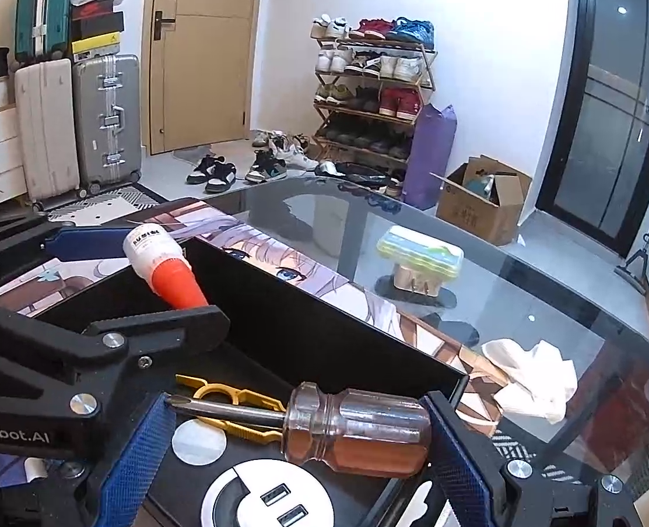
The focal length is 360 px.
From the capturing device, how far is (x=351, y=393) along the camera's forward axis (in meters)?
0.099

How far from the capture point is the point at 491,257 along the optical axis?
0.442 meters

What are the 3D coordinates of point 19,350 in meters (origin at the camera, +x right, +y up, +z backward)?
(-0.091, -0.023, -0.076)

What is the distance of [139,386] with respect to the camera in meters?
0.098

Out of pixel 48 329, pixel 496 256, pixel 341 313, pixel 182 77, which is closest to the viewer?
pixel 48 329

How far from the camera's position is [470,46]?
5.093 feet

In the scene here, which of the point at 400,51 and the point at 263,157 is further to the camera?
the point at 263,157

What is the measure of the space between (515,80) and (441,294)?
1.751 meters

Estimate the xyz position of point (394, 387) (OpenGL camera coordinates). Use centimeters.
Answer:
(3.5, -6.0, -16.5)

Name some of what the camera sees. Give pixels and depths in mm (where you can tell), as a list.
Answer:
- round silver USB socket (265, 519)
- clear brown handle (355, 434)
- box (308, 320): 184 mm

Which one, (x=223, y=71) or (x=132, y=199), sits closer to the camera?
(x=132, y=199)

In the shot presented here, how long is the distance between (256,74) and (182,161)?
1.050m

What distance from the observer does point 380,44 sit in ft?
5.529

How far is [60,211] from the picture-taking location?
4.563ft

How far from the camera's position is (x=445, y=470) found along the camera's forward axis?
8.0 cm

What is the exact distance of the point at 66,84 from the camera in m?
1.225

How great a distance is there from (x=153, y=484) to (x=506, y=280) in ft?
1.348

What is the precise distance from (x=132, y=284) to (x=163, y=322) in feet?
0.292
